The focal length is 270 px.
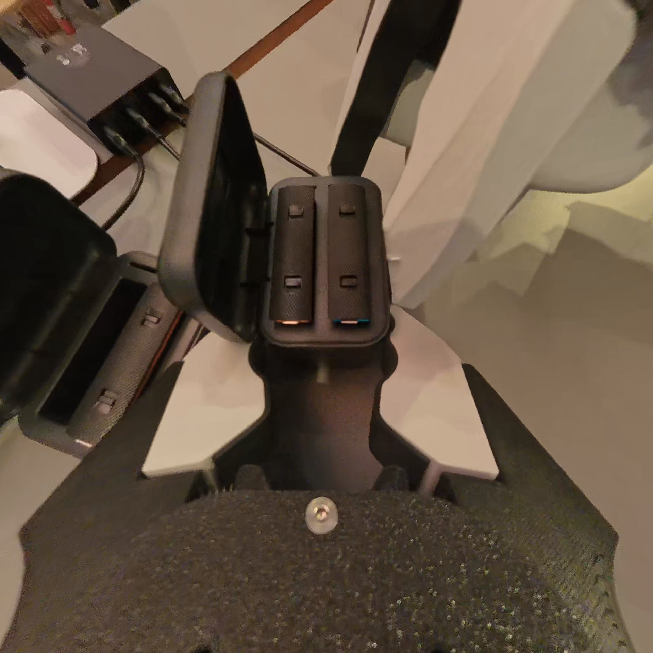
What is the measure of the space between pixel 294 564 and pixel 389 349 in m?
0.072

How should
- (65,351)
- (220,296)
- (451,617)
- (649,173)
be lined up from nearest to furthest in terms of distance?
(451,617) < (220,296) < (65,351) < (649,173)

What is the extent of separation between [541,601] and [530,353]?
120mm

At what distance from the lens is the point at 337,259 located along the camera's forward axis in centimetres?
10.0

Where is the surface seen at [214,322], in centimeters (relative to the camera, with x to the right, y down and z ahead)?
(-3.0, -0.1, 7.3)

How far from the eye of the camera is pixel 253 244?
0.326ft

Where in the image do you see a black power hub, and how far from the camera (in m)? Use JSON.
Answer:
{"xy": [91, 81], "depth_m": 0.196}

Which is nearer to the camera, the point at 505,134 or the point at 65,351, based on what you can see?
the point at 505,134

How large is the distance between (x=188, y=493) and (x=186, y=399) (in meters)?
0.027

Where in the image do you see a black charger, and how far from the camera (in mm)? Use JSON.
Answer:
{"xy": [374, 328], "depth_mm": 95}

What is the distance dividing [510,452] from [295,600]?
5.5 centimetres

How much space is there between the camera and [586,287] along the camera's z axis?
143mm

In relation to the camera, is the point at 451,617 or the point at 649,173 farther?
the point at 649,173

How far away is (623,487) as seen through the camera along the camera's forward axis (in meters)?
0.115

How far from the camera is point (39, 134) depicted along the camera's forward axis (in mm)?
218

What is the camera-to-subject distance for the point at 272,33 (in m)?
0.238

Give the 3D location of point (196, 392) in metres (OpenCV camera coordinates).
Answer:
(-0.037, 0.019, 0.078)

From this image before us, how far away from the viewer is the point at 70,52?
0.687ft

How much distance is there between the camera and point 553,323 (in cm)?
13.9
